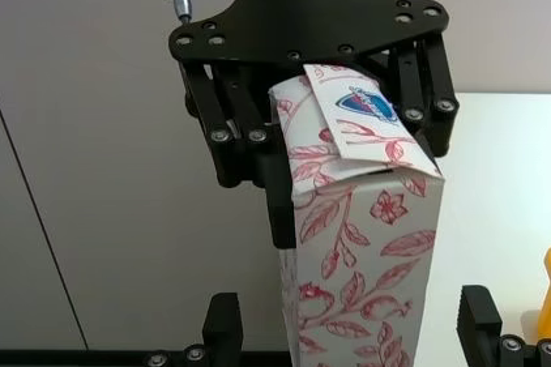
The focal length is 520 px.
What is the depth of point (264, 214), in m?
0.90
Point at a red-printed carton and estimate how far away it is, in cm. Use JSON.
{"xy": [368, 186], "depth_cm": 11.1}
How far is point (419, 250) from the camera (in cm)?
12.4
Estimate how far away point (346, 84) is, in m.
0.14
